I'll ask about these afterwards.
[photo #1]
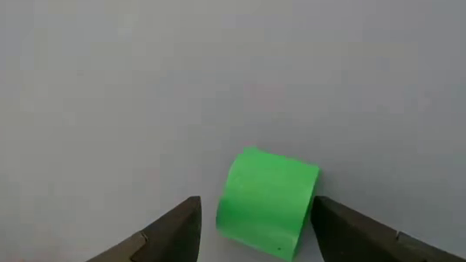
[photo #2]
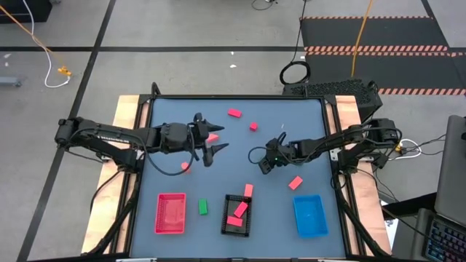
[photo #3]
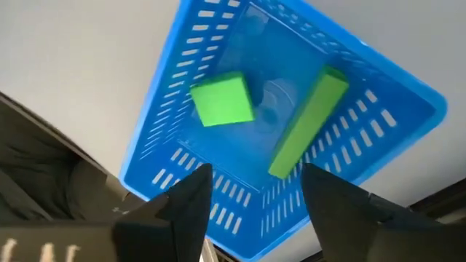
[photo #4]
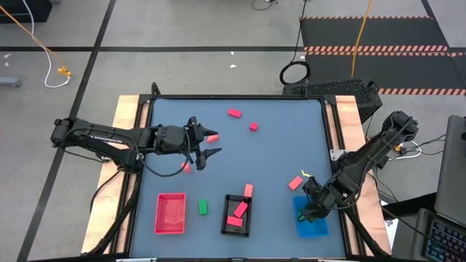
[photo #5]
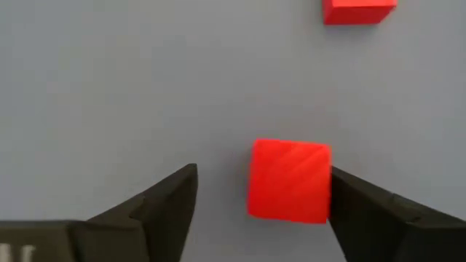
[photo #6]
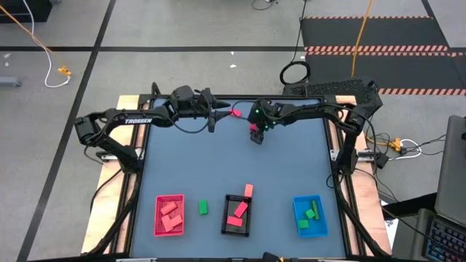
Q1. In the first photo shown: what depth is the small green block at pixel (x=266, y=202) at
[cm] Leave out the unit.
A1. 10

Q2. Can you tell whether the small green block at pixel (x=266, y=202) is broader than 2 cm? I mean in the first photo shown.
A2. Yep

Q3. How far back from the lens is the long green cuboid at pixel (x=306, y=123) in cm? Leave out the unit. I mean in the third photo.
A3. 14

